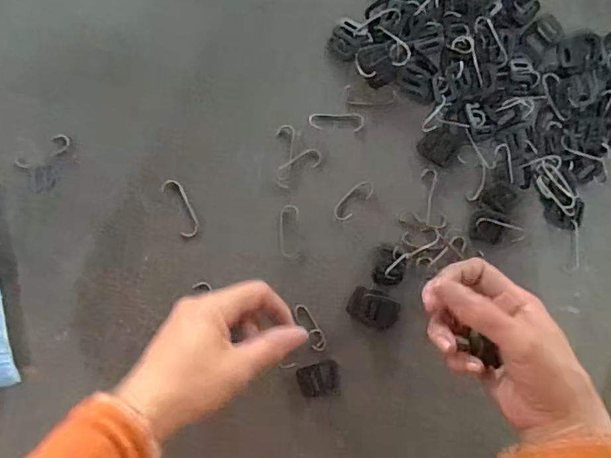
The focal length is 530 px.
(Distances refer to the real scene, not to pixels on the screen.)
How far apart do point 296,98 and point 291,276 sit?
14.4 cm

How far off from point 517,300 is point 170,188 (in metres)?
0.267

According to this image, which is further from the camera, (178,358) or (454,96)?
(454,96)

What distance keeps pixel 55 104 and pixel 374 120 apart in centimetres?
25.3

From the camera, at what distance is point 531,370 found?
304mm

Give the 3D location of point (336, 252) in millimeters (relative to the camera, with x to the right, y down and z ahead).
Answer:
(25, 19, 425)

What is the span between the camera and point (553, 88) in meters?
0.439

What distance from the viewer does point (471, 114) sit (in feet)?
1.415

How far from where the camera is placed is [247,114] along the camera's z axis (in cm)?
41.8

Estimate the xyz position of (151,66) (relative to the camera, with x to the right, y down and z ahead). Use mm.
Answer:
(-123, -130, 419)

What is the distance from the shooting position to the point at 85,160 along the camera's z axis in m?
0.408

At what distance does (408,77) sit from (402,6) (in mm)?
56

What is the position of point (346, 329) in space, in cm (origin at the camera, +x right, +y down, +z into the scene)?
(3.3, 8.2, 42.6)

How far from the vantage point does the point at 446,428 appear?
1.399 feet

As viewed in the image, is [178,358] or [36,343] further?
[36,343]

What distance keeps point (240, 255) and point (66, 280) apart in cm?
13.4

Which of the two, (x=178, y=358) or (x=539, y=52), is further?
(x=539, y=52)

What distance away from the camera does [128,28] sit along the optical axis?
16.56 inches

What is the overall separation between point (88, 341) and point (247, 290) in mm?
149

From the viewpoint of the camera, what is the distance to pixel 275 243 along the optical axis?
1.381 ft

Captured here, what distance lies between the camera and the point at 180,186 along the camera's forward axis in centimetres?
41.6
